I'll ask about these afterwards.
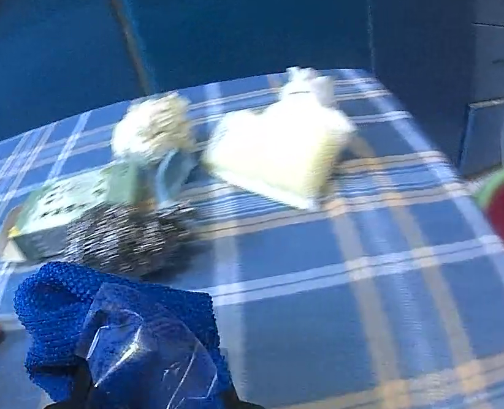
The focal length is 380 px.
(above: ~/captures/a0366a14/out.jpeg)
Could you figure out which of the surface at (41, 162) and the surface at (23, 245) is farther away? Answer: The surface at (41, 162)
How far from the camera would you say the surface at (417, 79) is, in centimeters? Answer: Roughly 82.4 cm
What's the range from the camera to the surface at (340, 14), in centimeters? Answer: Roughly 66.6 cm
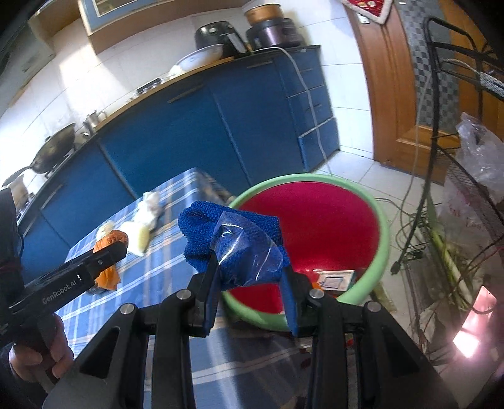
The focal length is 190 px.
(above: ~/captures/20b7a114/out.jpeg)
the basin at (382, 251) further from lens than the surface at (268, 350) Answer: No
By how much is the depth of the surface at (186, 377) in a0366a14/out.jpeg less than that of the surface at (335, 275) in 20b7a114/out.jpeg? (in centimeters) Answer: 27.8 cm
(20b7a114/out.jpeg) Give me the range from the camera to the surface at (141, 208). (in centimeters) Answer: Roughly 32.0 cm
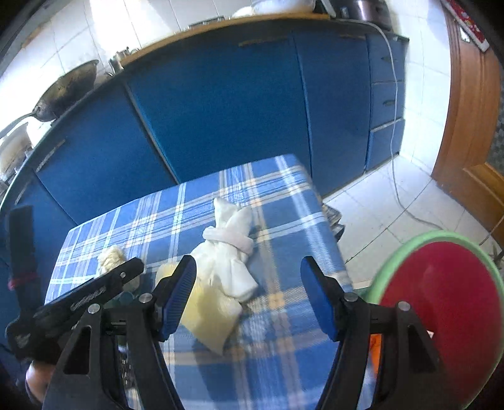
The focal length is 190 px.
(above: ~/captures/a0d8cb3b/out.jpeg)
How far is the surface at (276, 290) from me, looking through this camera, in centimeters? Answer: Roughly 15.0 cm
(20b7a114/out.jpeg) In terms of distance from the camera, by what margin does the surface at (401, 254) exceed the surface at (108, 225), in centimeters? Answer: Roughly 20.0 cm
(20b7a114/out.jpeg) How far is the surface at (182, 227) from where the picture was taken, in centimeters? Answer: Roughly 12.7 cm
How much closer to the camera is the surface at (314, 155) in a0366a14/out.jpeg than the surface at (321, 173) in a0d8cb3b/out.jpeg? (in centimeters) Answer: 55.3 cm
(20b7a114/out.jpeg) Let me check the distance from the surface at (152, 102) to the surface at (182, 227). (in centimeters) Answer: Roughly 65.3 cm
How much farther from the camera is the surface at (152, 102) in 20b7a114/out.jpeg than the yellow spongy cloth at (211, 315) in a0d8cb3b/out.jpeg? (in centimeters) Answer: 42.8 cm
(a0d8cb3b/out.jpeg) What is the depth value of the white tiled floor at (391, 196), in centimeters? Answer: Roughly 81.1 cm
